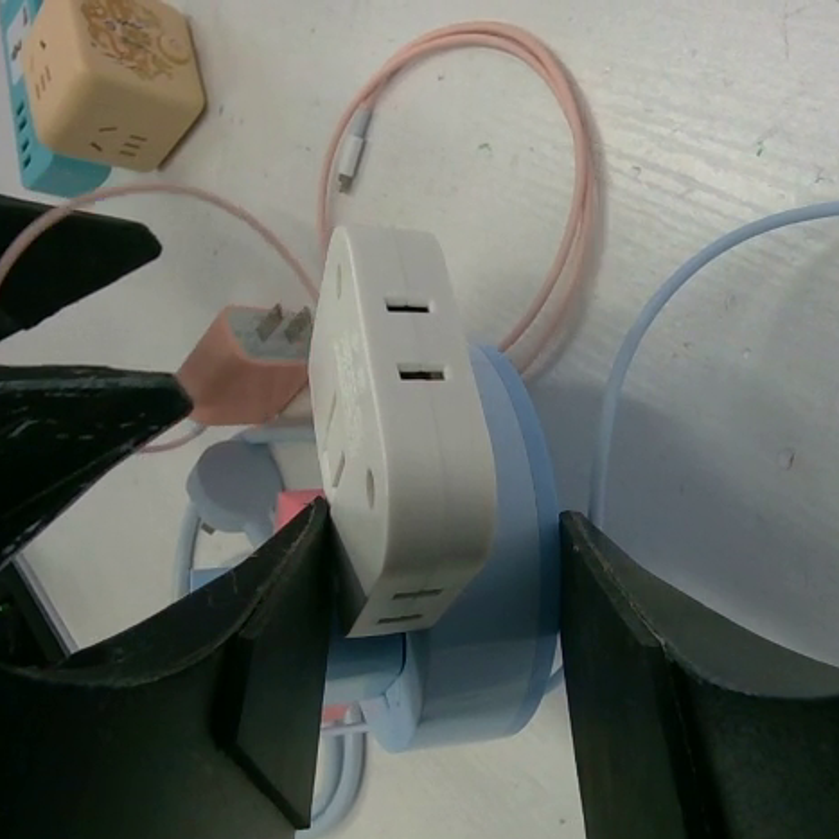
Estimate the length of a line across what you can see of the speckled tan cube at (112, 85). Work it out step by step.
Real size ≈ 7.5 cm
Endpoints: (27, 85), (202, 85)
Size in pixels = 202 - 27 = 175 px
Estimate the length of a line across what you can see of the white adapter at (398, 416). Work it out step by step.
Real size ≈ 6.7 cm
Endpoints: (368, 229), (433, 623)
Size in pixels = sqrt((433 - 368)^2 + (623 - 229)^2) = 399 px
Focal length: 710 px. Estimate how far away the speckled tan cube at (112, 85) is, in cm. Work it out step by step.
Depth = focal length * real size / size in pixels = 710 * 7.5 / 175 = 30.4 cm
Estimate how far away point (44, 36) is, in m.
0.300
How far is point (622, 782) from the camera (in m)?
0.088
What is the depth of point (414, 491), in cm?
9.7
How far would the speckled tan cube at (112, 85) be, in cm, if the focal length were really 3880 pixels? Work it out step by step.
Depth = focal length * real size / size in pixels = 3880 * 7.5 / 175 = 166.3 cm
